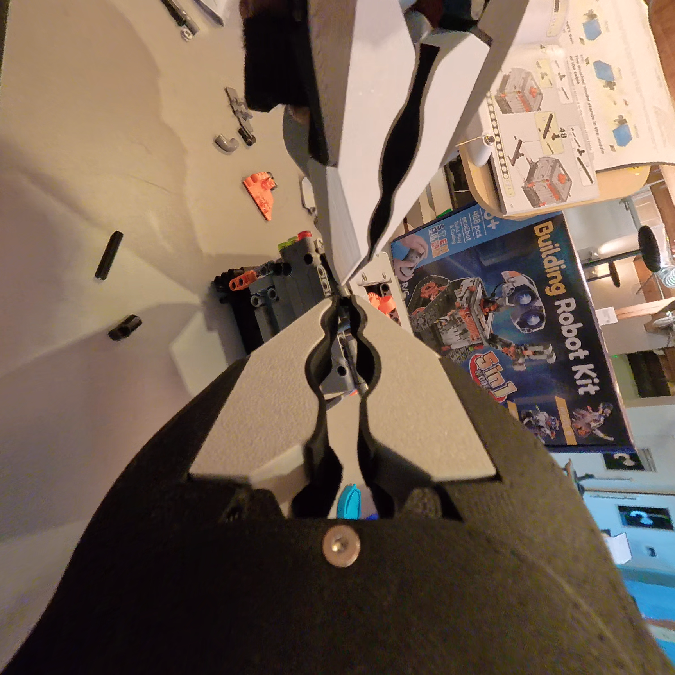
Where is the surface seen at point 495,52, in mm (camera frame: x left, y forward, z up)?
(-57, 109, 103)

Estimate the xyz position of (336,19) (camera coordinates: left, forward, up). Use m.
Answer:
(0.000, 0.074, 0.077)

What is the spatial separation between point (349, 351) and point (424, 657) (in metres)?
0.14

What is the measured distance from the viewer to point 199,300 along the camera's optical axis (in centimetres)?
22.0

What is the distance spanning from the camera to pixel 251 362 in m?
0.09

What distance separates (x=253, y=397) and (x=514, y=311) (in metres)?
0.37

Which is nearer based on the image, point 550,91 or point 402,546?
point 402,546

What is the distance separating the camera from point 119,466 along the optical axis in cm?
16.7

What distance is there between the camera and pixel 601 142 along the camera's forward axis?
1.141 ft

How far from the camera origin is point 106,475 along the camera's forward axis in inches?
6.37

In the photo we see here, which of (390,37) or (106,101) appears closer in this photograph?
(390,37)

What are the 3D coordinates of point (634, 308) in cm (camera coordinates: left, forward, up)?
(-469.8, 486.3, 46.8)

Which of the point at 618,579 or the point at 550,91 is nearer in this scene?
the point at 618,579

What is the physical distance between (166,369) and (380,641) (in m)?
0.19

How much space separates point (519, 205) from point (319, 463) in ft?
1.18

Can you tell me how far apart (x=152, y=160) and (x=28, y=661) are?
0.820 feet

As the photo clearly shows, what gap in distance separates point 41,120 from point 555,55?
48.3 centimetres

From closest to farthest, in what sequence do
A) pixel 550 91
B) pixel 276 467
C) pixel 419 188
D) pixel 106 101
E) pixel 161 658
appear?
1. pixel 161 658
2. pixel 276 467
3. pixel 419 188
4. pixel 106 101
5. pixel 550 91

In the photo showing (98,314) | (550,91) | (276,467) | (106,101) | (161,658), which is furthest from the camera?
(550,91)

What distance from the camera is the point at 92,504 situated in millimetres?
155

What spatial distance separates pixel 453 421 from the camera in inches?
2.95

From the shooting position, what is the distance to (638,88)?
36.5 centimetres

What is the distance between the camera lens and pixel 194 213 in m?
0.23
